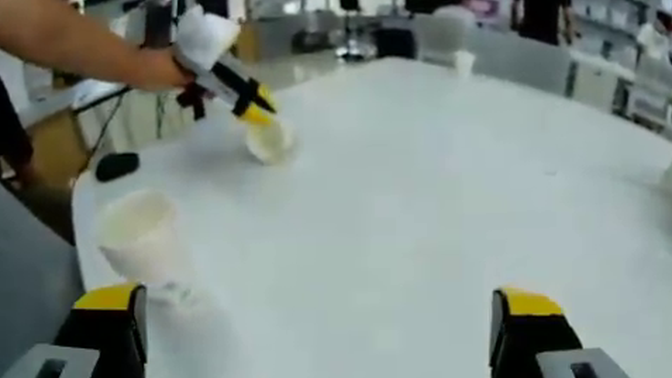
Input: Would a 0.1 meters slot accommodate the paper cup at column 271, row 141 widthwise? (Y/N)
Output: Y
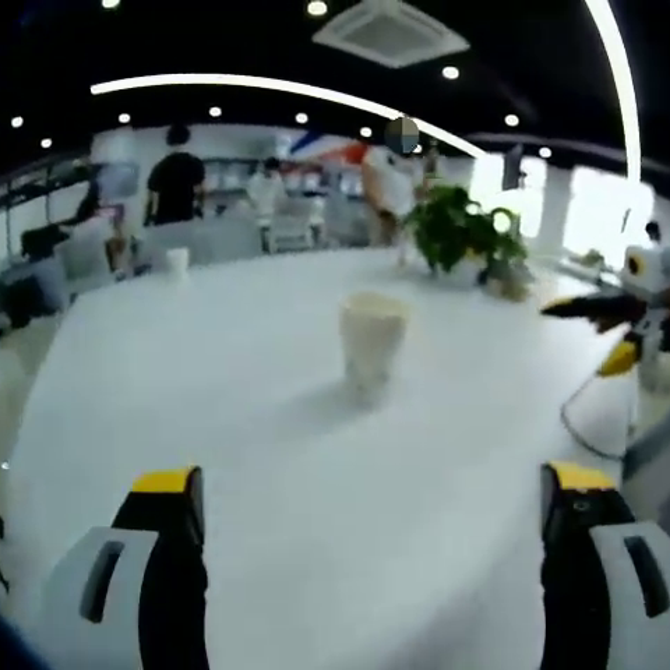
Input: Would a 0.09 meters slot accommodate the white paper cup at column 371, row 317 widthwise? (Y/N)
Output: Y
